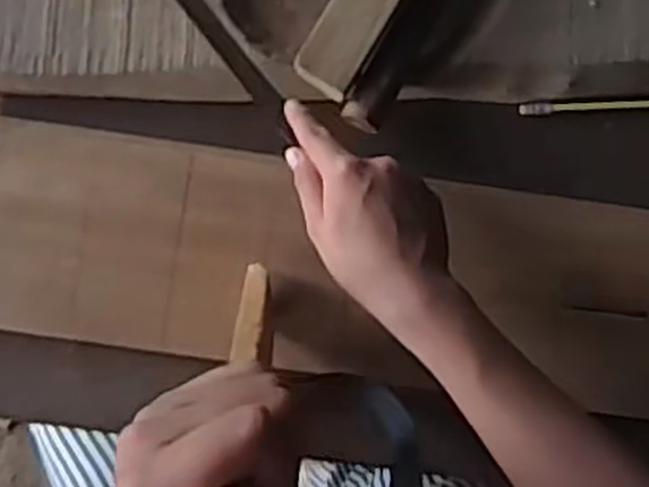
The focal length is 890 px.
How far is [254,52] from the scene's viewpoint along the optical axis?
0.576 meters

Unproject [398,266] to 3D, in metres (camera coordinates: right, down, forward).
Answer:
(0.038, 0.011, 0.463)

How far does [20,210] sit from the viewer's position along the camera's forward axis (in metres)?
0.584

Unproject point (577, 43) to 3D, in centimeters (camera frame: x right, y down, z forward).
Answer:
(17.0, -13.5, 58.2)

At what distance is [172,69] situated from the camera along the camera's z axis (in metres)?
0.579

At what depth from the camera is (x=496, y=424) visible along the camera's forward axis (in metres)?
0.446

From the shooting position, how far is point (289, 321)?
0.578 meters

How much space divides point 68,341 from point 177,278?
0.079 metres

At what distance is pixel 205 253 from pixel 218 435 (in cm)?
31.3

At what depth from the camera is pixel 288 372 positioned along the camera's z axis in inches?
23.03

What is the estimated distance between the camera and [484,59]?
0.583 m

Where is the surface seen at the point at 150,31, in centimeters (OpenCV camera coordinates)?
(-11.5, -14.1, 57.7)

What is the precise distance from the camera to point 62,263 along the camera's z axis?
0.583 metres

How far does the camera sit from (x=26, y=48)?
58.0 centimetres

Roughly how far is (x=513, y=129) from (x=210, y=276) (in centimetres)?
22.4
